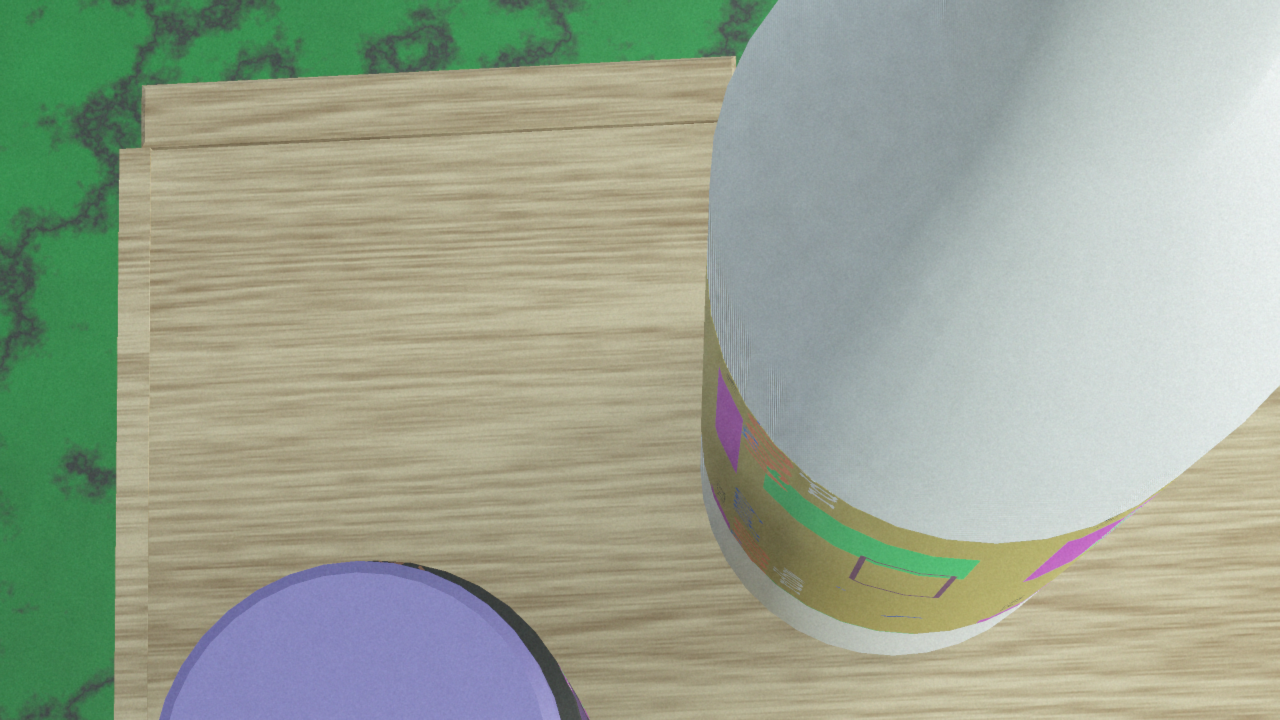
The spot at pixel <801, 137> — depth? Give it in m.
about 0.245 m

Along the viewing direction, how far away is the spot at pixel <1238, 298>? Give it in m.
about 0.238 m

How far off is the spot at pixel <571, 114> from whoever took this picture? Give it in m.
about 0.466 m

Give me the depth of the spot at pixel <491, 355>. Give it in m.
about 0.455 m

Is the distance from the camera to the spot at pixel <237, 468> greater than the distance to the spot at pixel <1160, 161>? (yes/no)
yes

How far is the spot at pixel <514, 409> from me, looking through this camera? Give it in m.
about 0.452 m

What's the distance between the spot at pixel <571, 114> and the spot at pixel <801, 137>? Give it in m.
about 0.226 m

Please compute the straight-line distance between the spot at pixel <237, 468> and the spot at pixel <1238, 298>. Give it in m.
about 0.259 m

